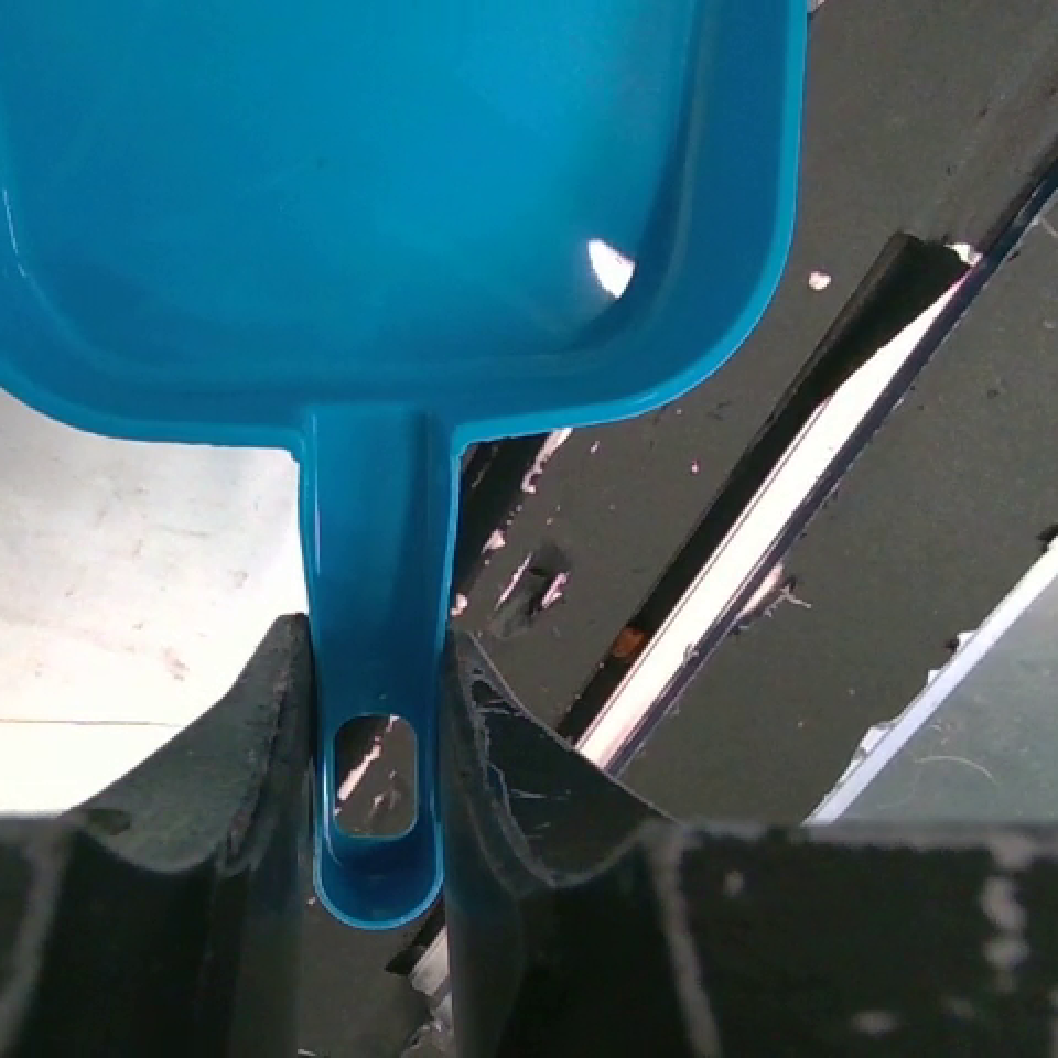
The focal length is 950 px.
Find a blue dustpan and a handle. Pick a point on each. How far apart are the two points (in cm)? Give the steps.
Blue dustpan: pixel (285, 214), depth ≈ 13.3 cm
Handle: pixel (375, 457), depth ≈ 12.7 cm
Gap across the image ≈ 3.7 cm
Depth gap = 13.3 - 12.7 = 0.6 cm
Distance = √(gap across the image² + depth gap²) = √(3.7² + 0.6²) = 3.7 cm
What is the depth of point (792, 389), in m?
0.195
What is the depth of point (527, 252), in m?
0.138
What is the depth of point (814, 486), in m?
0.206
